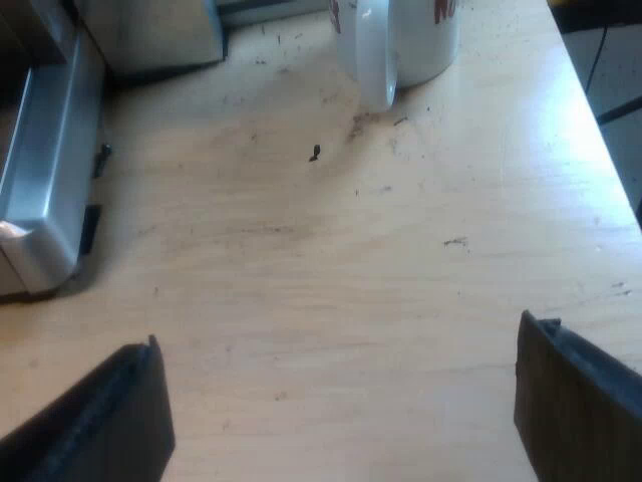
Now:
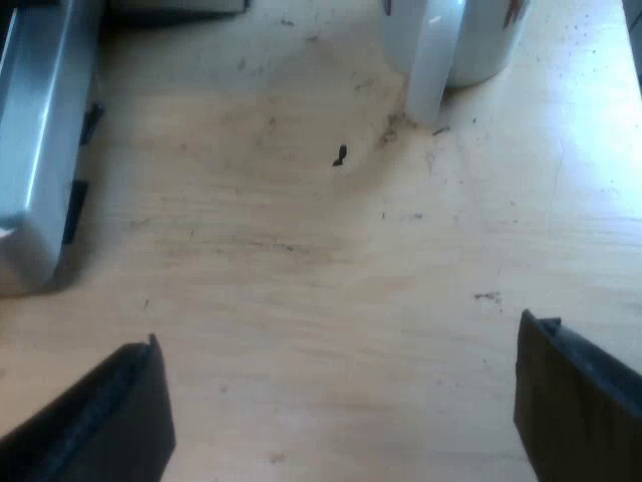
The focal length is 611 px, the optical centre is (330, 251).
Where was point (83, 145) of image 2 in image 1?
[95, 178]
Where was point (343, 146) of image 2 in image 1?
[316, 145]
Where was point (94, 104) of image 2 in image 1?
[103, 145]
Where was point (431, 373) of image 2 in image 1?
[412, 310]
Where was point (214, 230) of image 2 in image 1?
[210, 226]
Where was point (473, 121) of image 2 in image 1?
[428, 109]
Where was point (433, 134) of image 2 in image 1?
[394, 124]
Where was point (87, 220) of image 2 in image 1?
[101, 234]
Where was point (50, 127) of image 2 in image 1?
[64, 150]
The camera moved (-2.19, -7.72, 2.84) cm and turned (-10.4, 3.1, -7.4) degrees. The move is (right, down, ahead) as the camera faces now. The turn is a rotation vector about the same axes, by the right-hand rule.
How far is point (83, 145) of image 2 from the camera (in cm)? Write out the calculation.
Same point in image 1: (95, 178)
Lens distortion: small
Without the rotation = (95, 178) rotated by (10.4, -3.1, 7.4) degrees = (64, 24)
Disparity in y = 24 - 145 = -121 px
Pixels from centre = 24 - 251 = -227 px
Depth = (focal length × move down - pixels from centre × move ahead) / disparity = (611 × (-7.72) - (-227) × 2.84) / (-121) = (-4716.92 - (-644.68)) / (-121) = -4072.24 / (-121) = 33.7 cm
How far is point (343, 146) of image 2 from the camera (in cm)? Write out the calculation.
Same point in image 1: (316, 145)
Lens distortion: small
Without the rotation = (316, 145) rotated by (10.4, -3.1, 7.4) degrees = (303, 22)
Disparity in y = 22 - 146 = -124 px
Pixels from centre = 22 - 251 = -229 px
Depth = (focal length × move down - pixels from centre × move ahead) / disparity = (611 × (-7.72) - (-229) × 2.84) / (-124) = (-4716.92 - (-650.36)) / (-124) = -4066.56 / (-124) = 32.8 cm
